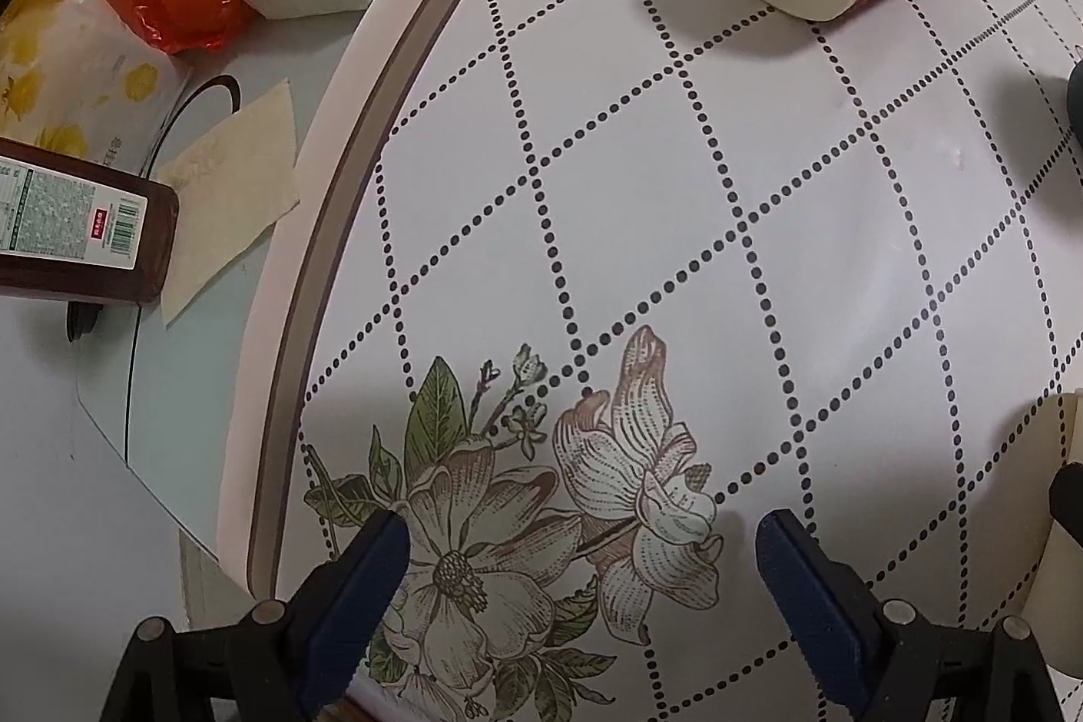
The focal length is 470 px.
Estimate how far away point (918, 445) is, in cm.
11.8
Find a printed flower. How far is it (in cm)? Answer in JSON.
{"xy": [621, 456], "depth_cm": 13.6}
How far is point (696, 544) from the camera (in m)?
0.132
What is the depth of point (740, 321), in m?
0.130
